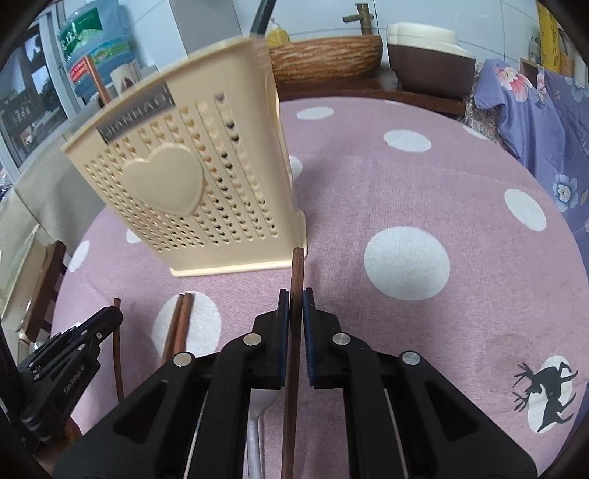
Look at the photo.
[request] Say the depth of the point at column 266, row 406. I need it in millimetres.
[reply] Depth: 110 mm.
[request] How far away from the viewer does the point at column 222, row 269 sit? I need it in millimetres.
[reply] 181 mm.
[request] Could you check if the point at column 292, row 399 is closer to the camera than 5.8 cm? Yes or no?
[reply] no
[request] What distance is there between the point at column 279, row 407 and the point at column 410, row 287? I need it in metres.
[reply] They're about 0.119 m apart.
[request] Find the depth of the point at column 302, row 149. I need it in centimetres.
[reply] 29.1 cm.
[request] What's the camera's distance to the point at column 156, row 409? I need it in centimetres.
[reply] Roughly 4.4 cm from the viewpoint.
